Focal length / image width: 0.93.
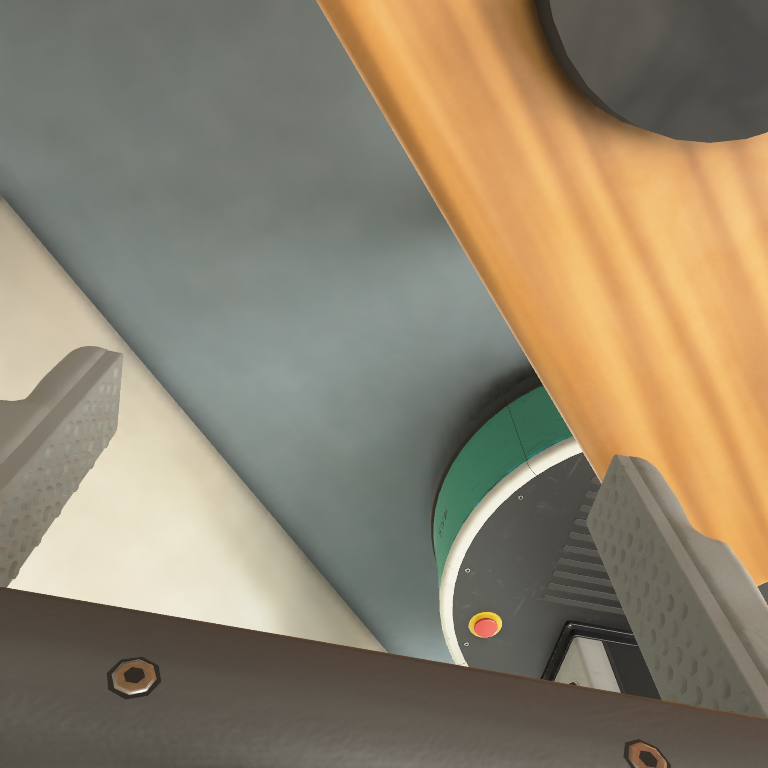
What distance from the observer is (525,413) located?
1.022 metres

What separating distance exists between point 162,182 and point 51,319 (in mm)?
245

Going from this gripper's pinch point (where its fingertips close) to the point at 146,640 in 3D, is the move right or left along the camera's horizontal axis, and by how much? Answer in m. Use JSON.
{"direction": "left", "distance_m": 0.020}

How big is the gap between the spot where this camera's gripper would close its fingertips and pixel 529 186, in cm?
17.9

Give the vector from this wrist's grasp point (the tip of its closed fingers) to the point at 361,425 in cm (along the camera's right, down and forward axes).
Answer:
(-3.3, 5.6, 102.8)

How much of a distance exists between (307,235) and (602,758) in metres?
1.026

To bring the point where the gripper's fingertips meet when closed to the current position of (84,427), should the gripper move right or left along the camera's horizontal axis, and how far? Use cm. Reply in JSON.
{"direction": "left", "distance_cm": 5.3}

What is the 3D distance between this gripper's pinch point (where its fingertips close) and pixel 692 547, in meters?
0.070

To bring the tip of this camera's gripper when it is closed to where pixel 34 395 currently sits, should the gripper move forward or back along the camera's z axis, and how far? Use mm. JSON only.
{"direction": "back", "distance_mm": 33}

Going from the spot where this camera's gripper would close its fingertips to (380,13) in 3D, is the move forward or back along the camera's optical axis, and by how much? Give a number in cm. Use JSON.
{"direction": "forward", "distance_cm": 10.9}

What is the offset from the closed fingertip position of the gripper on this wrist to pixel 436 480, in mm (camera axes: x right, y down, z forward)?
(94, 153, 1075)

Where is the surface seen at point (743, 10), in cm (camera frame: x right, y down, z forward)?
(12.5, -13.0, 25.1)

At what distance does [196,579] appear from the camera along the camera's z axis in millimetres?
979

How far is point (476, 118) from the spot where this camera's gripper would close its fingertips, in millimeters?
178

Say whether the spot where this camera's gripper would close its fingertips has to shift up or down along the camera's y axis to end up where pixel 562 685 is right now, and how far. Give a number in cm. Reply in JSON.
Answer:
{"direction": "down", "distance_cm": 2.0}

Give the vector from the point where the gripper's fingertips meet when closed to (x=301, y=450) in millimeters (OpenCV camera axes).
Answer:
(-135, 99, 1048)

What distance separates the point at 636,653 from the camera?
1.006m

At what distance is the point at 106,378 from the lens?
0.478 ft

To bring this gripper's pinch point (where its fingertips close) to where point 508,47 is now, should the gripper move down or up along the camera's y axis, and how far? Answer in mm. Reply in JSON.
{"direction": "up", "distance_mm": 143}

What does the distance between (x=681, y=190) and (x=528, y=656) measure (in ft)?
2.926
